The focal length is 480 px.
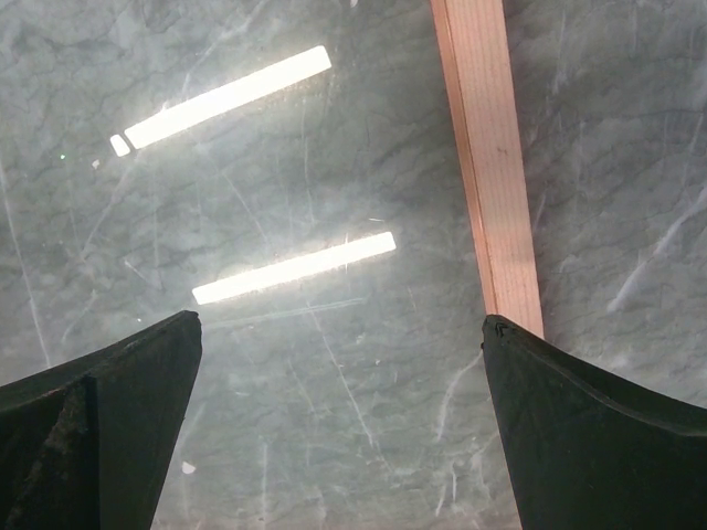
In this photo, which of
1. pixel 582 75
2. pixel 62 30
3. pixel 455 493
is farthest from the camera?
pixel 455 493

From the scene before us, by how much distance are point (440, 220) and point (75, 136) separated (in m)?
0.16

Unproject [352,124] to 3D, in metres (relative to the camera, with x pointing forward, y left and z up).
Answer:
(0.180, 0.000, 0.053)

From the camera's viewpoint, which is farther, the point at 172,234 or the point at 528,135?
the point at 172,234

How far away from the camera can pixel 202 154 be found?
0.20m

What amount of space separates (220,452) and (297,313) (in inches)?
4.34

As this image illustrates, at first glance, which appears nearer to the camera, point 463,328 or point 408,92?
point 408,92

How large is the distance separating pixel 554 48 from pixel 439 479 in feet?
0.69

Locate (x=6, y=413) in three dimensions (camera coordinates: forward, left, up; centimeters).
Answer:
(7.1, 5.1, -2.2)

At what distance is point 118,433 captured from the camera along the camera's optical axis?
99 mm

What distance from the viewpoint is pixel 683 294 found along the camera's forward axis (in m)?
0.19

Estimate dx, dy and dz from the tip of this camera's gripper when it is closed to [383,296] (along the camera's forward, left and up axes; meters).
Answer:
(0.060, -0.018, 0.004)

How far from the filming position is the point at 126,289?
0.767 feet

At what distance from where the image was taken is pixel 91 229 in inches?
8.75

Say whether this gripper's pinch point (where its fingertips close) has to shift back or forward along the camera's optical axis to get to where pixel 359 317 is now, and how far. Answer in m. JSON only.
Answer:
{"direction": "forward", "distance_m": 0.067}

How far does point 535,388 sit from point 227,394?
0.612 ft

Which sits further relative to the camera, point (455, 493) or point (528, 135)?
point (455, 493)

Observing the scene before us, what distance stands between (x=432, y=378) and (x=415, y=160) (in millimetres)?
103

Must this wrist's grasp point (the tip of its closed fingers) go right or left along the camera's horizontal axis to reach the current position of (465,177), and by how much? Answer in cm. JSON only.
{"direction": "right", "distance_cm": 4.6}

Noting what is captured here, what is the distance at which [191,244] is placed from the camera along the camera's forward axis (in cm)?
21.6

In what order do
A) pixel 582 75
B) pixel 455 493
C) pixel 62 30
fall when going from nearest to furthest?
pixel 582 75
pixel 62 30
pixel 455 493

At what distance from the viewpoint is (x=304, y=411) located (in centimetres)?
24.7

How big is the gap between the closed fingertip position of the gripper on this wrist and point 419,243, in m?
0.06

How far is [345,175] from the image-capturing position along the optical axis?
189 mm

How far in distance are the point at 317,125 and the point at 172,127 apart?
6.0 cm

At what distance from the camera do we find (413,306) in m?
0.21

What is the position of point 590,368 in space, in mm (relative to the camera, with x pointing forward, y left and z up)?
(99, -49, -21)
